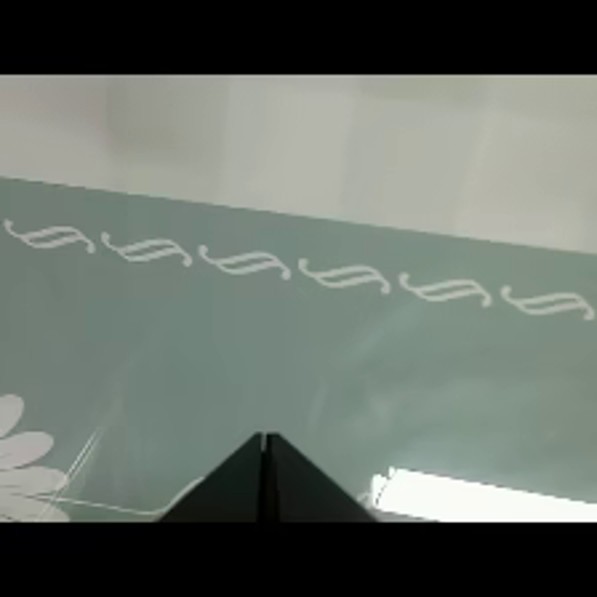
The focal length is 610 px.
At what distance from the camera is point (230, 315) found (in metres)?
0.246

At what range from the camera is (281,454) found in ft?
0.571

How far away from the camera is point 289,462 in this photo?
0.167 m
